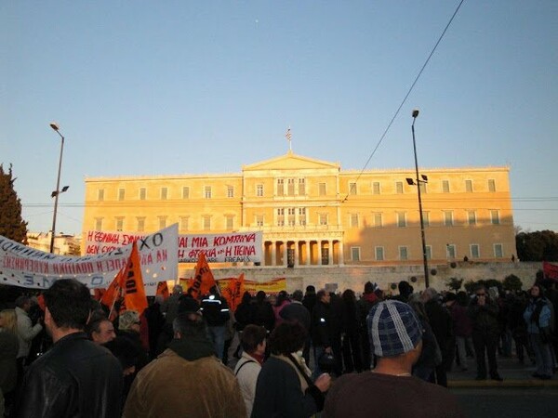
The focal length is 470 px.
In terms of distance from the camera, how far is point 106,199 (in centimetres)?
6041

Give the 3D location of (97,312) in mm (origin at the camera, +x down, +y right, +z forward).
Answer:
(1172, -2055, 5301)

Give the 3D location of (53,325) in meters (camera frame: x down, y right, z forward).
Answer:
(0.61, -1.18, 2.46)

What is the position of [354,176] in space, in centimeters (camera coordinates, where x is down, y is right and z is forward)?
(-398, 941, 5825)

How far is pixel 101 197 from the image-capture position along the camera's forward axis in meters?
60.5

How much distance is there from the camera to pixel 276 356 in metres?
3.41

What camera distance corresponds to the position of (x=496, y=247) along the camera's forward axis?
56125 millimetres

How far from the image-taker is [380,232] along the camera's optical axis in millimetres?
56906

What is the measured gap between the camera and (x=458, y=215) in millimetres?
56719

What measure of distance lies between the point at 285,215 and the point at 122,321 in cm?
5169

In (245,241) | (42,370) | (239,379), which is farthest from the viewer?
(245,241)

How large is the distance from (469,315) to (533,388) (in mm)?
1818

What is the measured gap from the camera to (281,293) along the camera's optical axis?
11.0 m

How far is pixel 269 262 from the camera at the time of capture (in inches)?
2175

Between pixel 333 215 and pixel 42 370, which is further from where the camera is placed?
pixel 333 215

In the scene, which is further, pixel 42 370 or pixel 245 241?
pixel 245 241

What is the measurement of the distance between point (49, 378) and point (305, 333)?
74.4 inches

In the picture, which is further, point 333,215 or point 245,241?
point 333,215

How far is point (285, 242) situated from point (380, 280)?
1432cm

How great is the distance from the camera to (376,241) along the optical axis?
5669 cm

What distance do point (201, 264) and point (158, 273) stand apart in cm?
180

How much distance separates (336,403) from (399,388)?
0.92ft

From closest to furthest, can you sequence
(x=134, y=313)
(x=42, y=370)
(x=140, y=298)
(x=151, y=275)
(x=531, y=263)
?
(x=42, y=370) → (x=134, y=313) → (x=140, y=298) → (x=151, y=275) → (x=531, y=263)
